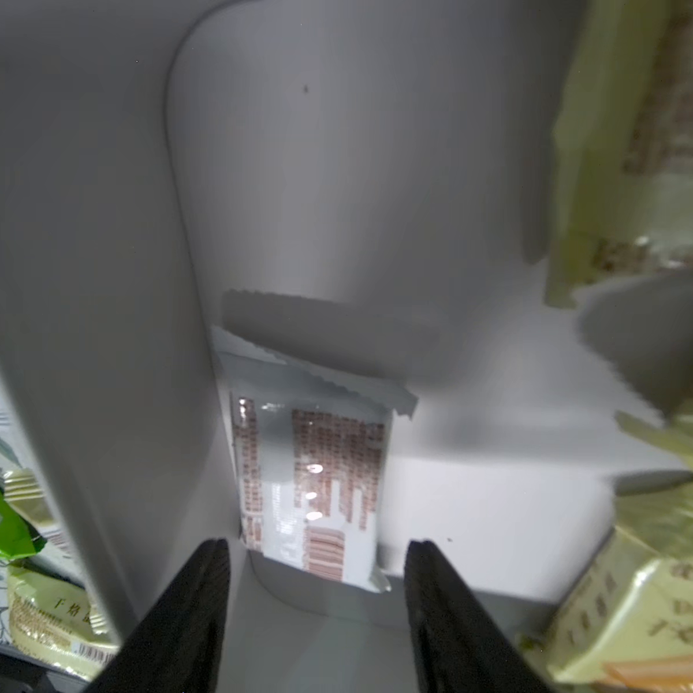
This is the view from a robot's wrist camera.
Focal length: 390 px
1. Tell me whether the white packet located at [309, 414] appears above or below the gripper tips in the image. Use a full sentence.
The white packet located at [309, 414] appears above the gripper tips in the image.
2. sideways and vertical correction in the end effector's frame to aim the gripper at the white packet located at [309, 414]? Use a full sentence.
To center the white packet located at [309, 414] on the tool axis, the gripper moves 0.1 in to the left and 1.2 in up.
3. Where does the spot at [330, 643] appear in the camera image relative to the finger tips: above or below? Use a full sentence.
The spot at [330, 643] appears below the finger tips in the camera image.
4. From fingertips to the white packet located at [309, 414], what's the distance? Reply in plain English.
Straight-line range from the fingertips to the white packet located at [309, 414]: 1.3 in.
